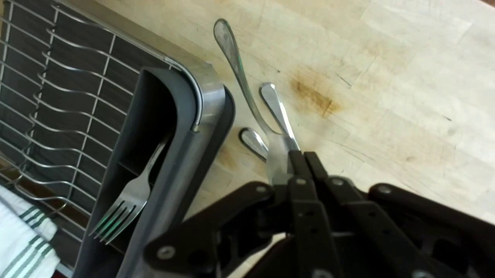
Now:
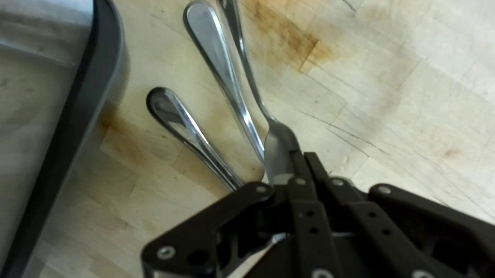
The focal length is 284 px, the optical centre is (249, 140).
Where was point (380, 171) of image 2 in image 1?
[371, 171]
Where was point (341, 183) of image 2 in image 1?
on the gripper
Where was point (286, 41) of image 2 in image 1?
[314, 101]
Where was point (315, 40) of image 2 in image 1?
[330, 100]
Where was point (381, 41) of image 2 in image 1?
[366, 101]
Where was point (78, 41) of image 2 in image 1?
[218, 114]
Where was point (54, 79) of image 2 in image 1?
[209, 132]
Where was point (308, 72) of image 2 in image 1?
[327, 117]
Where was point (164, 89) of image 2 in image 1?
[248, 128]
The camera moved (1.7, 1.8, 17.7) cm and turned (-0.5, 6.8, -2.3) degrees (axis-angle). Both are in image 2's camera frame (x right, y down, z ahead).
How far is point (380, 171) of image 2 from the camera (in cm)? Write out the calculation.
In image 1: (371, 171)
Lens distortion: small
With the camera's turn undone = (371, 171) rotated by (0.5, -6.8, 2.3) degrees = (332, 171)
Disparity in x = 332 - 380 = -48 px
Pixels from centre = 332 - 249 = 83 px
Depth = (focal length · move right - pixels from centre · move ahead) / disparity = (284 · 1.7 - 83 · 17.7) / (-48) = (482.8 - 1469.1) / (-48) = -986.3 / (-48) = 20.5 cm
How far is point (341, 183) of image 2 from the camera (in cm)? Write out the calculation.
In image 1: it moves with the camera, so can't triangulate
Depth by eye ≈ 12.6 cm
